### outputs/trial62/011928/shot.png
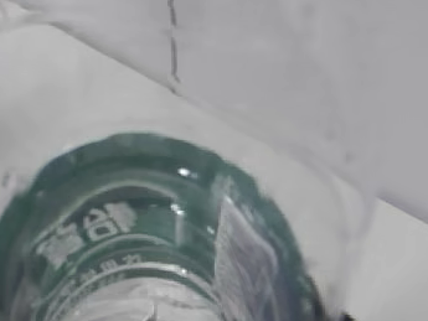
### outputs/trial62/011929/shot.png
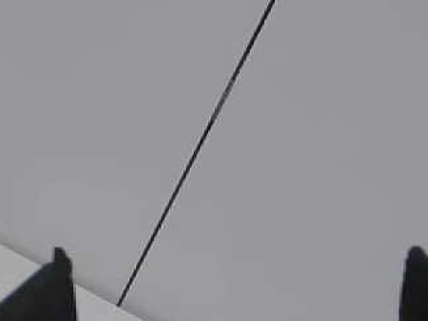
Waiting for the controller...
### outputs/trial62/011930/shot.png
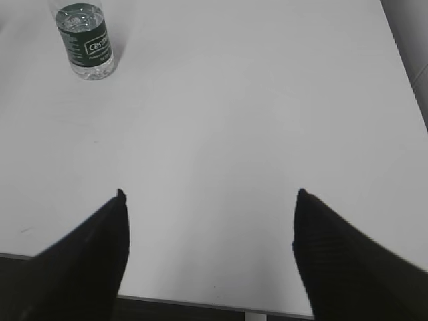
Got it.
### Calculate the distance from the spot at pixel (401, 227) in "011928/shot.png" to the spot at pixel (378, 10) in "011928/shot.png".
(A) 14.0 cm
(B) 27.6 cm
A

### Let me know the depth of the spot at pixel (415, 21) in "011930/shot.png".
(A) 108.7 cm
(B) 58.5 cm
B

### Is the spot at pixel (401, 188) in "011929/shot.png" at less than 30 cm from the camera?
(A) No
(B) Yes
A

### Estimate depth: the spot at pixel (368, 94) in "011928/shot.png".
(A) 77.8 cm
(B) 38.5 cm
B

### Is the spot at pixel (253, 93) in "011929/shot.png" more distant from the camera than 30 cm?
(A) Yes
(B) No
A

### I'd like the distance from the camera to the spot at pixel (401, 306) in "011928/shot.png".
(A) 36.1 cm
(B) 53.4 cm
A

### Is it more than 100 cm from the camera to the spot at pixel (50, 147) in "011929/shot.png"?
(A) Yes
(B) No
B

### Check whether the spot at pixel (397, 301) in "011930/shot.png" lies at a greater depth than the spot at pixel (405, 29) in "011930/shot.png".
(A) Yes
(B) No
B

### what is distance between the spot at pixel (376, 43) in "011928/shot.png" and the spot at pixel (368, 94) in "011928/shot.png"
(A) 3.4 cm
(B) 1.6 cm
A

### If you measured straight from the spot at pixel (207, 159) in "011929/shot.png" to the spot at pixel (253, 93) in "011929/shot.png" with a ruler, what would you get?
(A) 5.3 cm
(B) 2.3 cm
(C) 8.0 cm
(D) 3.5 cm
C

